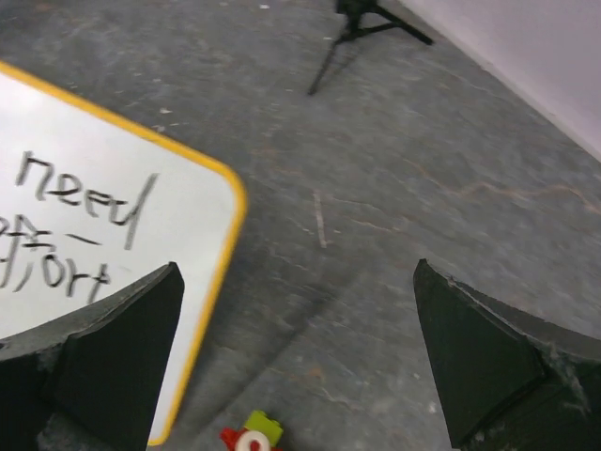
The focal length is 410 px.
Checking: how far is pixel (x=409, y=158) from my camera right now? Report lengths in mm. 493 millimeters
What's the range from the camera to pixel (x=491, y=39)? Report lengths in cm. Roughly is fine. 53 centimeters
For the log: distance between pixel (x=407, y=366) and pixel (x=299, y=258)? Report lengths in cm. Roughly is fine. 16 centimeters
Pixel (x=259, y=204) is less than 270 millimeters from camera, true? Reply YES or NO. NO
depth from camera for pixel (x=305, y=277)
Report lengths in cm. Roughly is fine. 44 centimeters
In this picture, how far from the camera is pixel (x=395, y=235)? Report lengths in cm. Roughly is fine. 46 centimeters
